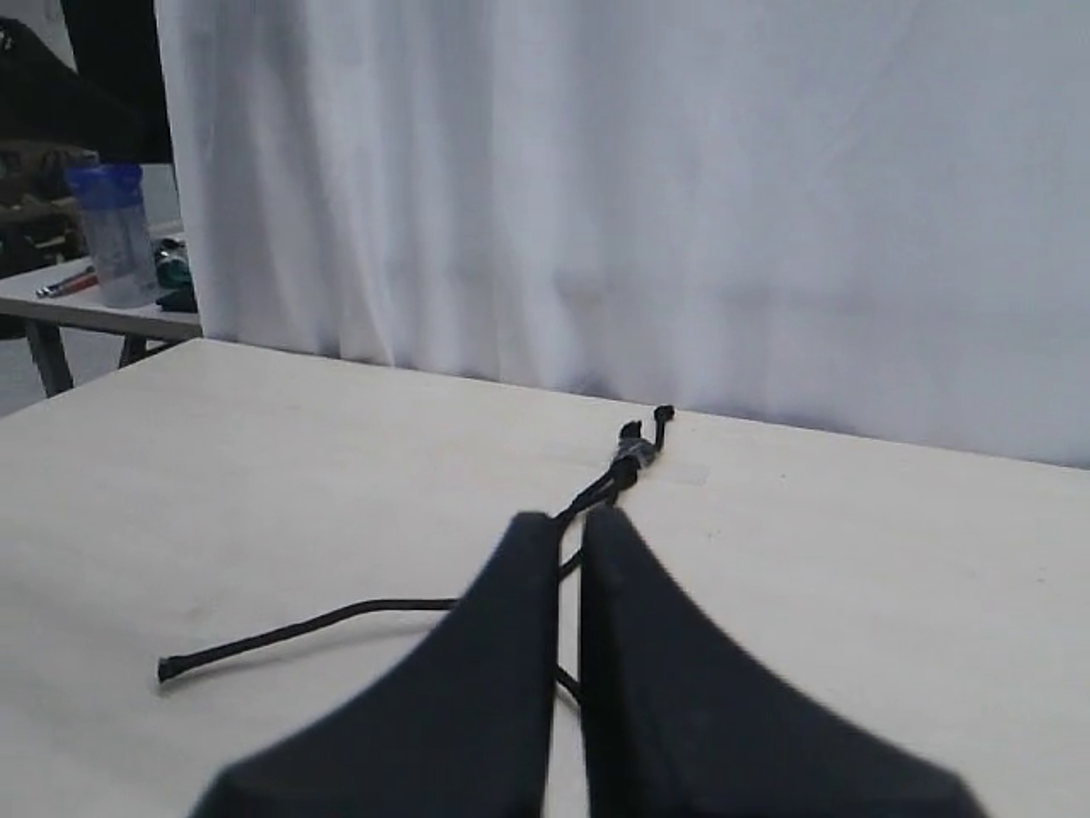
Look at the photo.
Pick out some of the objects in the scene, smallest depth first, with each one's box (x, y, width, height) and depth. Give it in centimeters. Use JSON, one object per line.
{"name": "white curtain", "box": [158, 0, 932, 464], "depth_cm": 64.5}
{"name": "black cable", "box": [157, 406, 517, 296], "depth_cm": 66.2}
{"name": "clear plastic container", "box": [65, 164, 95, 144], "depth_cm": 119.8}

